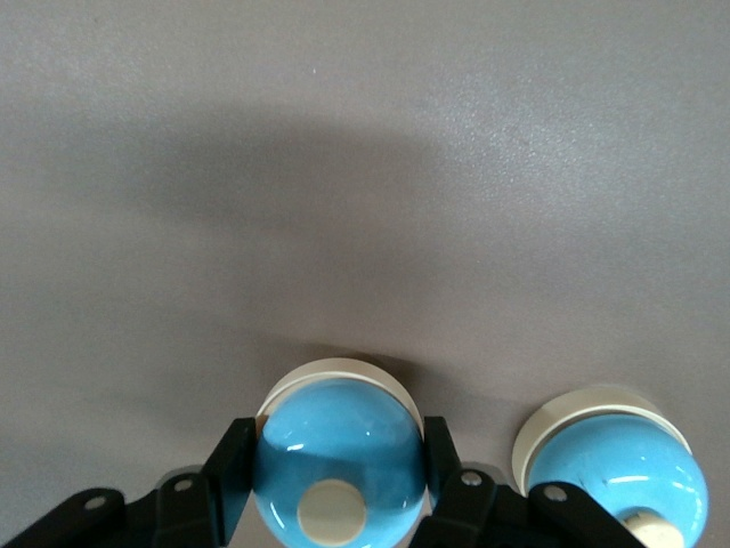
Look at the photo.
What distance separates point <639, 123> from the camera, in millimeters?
About 144mm.
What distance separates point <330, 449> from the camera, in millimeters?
About 127mm.
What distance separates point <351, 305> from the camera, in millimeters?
About 166mm.
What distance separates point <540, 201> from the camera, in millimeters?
About 152mm.
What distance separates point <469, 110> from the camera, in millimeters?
About 147mm.
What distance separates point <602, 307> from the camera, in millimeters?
About 160mm.
